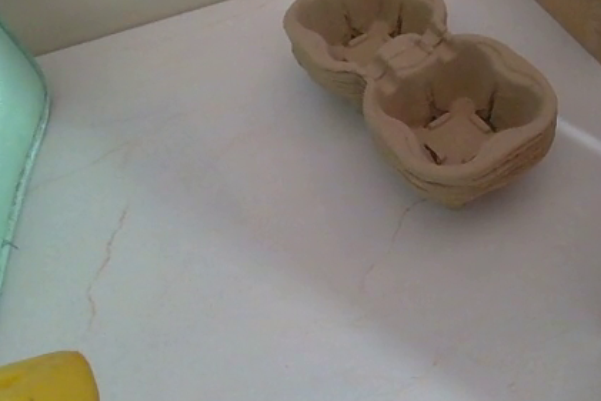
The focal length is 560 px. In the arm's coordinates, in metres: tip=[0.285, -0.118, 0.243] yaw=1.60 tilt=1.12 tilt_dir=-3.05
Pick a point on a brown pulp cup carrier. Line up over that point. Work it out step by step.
Brown pulp cup carrier: at (458, 110)
Where the gripper would land: below the picture
Gap right in the picture ~ 0.039 m
Gap up in the picture ~ 0.244 m
Picture right, in the arm's axes = (cos(yaw), sin(yaw)) = (cos(1.60), sin(1.60)) = (-0.029, 1.000)
Picture up, in the arm's axes = (-sin(yaw), cos(yaw)) = (-1.000, -0.029)
Move = gap right * picture right + gap up * picture up = 0.039 * (-0.029, 1.000) + 0.244 * (-1.000, -0.029) = (-0.245, 0.032) m
Goal = tip + move = (0.285, -0.118) + (-0.245, 0.032) = (0.040, -0.086) m
Length of the move = sqrt((-0.245)**2 + 0.032**2) = 0.247 m
Lined up before the move (within 0.02 m)? 0.247 >= 0.02, so no
